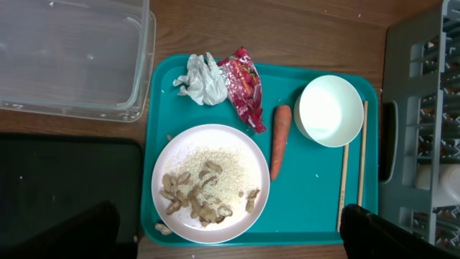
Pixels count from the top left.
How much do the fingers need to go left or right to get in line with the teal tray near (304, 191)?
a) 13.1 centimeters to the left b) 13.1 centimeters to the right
b) 13.1 centimeters to the right
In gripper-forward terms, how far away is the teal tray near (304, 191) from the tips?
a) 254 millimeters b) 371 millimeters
a) 254 millimeters
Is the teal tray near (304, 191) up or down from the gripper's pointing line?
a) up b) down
b) down
